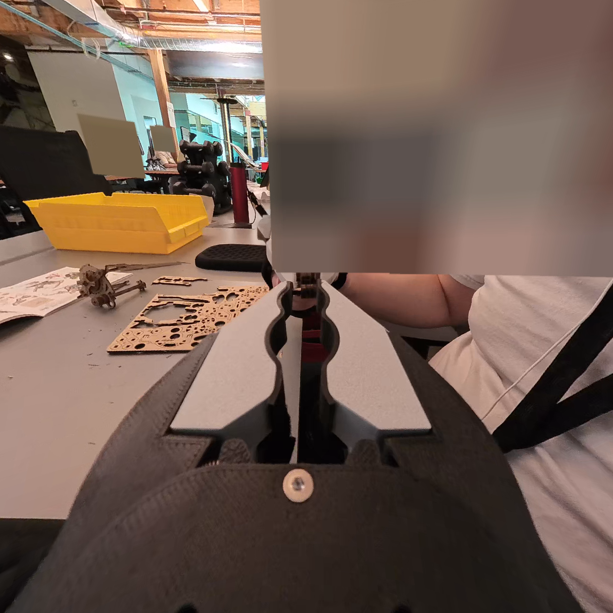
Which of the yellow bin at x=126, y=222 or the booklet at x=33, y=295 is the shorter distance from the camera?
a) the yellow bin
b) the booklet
b)

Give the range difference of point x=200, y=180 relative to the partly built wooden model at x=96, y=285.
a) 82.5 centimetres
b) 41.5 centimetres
a)

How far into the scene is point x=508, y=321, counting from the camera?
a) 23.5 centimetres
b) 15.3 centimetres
a)

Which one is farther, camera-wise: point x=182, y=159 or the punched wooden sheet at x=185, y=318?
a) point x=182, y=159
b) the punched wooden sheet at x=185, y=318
a)

